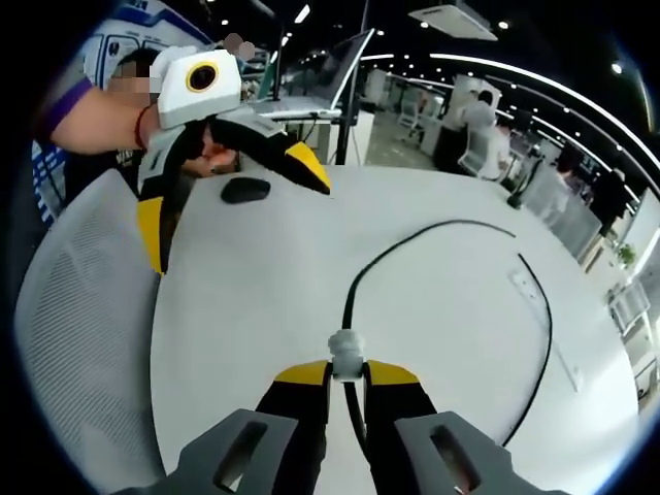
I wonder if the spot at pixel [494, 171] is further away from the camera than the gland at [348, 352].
Yes.
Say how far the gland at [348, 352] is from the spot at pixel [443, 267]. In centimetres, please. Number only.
26.9
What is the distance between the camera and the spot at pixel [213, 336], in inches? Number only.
7.6
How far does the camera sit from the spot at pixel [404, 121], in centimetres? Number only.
378.2
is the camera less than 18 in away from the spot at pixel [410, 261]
Yes.
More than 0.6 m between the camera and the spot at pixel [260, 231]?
No.
